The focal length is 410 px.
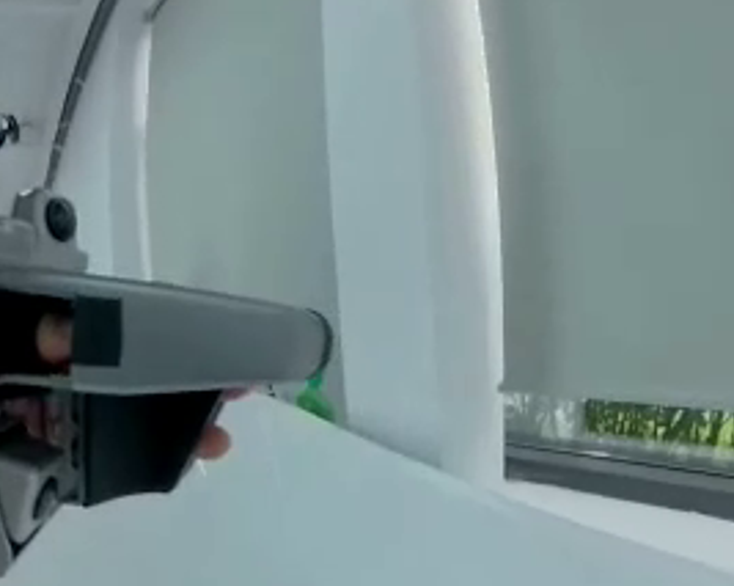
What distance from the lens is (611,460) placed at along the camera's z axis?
577 millimetres

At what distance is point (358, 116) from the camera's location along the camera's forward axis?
617 mm

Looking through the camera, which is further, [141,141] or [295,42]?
[141,141]

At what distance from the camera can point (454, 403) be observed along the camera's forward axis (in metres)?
0.554

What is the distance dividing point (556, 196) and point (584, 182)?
0.140ft

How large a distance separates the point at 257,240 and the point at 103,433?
3.123 feet

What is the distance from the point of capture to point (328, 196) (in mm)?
860

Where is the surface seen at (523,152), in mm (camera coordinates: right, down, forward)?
(223, -214, 600)

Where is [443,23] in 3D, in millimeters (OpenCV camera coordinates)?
(100, -390, 575)

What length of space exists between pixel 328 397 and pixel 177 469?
66.0 cm

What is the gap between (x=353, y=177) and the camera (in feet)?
2.049

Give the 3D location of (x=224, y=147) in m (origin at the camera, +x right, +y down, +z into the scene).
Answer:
(-0.397, -0.417, 1.179)

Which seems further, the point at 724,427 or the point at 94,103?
the point at 94,103

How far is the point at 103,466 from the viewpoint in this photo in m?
0.144

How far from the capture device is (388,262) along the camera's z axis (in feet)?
1.898

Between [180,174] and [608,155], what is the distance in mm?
1301

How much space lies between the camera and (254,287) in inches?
42.08

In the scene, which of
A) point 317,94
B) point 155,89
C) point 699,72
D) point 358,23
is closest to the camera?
point 699,72

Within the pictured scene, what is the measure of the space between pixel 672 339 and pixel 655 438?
0.229 m

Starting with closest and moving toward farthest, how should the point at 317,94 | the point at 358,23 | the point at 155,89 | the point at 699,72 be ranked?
the point at 699,72 < the point at 358,23 < the point at 317,94 < the point at 155,89

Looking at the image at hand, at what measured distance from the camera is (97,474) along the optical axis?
0.143m

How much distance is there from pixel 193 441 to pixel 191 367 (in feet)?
0.181

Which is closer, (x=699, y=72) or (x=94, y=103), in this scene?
(x=699, y=72)
